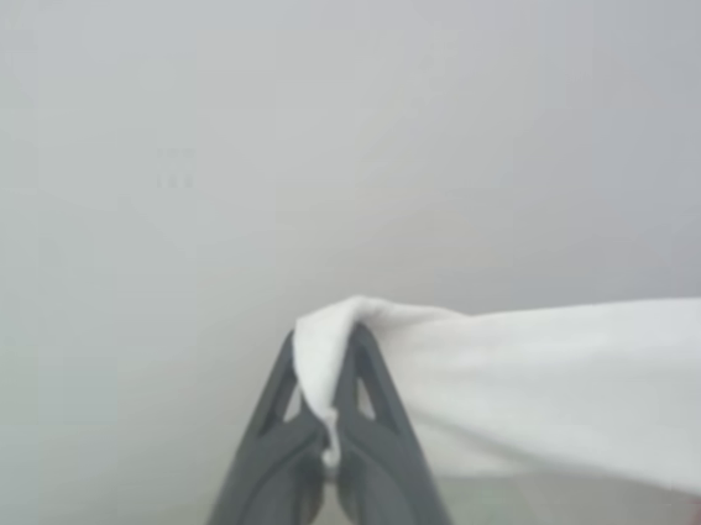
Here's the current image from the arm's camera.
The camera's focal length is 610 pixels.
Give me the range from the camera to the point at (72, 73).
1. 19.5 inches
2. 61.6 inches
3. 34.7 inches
1.

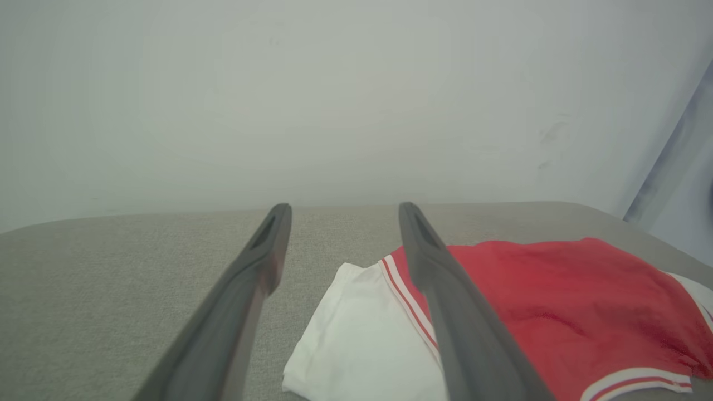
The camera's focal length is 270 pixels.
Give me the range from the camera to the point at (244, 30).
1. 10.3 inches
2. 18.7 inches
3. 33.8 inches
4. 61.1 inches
2.

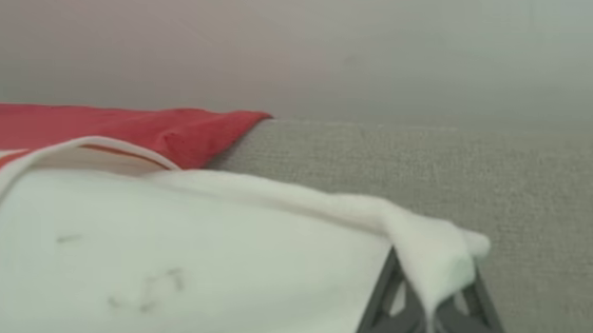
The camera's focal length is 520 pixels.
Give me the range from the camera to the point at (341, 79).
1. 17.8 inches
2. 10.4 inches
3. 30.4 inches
1.

